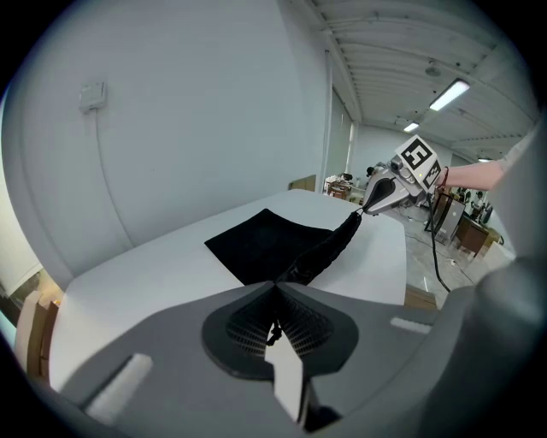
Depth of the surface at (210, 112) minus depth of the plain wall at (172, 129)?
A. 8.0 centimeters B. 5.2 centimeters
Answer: A.
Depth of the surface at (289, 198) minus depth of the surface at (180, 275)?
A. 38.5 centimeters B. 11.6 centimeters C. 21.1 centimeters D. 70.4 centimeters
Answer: A.
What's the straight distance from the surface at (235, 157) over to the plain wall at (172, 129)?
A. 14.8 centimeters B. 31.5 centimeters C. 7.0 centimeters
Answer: B.
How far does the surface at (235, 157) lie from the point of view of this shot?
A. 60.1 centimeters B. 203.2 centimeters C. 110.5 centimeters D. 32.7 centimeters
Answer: A.
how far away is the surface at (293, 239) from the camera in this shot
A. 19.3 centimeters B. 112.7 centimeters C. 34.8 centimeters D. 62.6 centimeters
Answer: C.
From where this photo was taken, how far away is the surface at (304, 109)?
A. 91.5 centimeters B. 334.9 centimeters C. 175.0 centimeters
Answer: A.
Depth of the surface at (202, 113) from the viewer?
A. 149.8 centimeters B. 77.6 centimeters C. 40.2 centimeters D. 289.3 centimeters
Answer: C.
